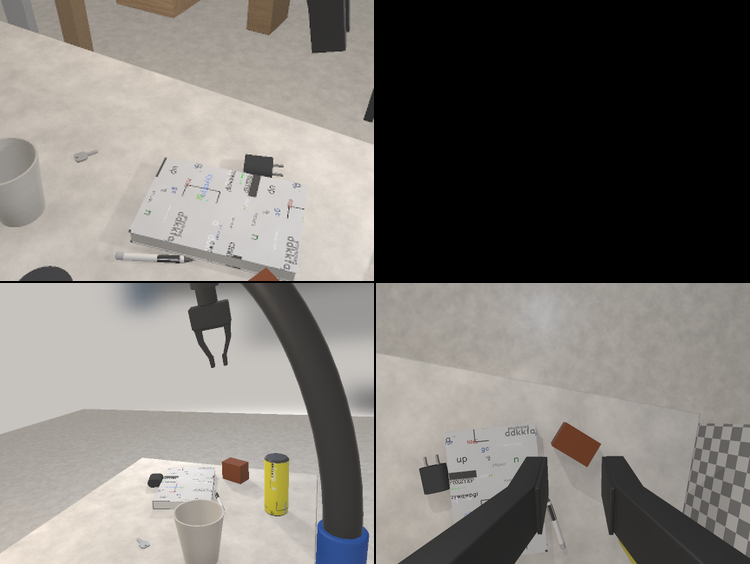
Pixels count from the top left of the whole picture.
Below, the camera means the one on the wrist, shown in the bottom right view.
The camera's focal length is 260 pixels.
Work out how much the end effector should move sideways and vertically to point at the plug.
left: 22 cm and down: 13 cm

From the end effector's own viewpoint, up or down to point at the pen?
down

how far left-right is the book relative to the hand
left: 14 cm

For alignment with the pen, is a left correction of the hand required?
yes

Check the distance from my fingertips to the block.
roughly 27 cm

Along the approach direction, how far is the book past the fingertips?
roughly 27 cm

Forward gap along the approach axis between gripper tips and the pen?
roughly 27 cm

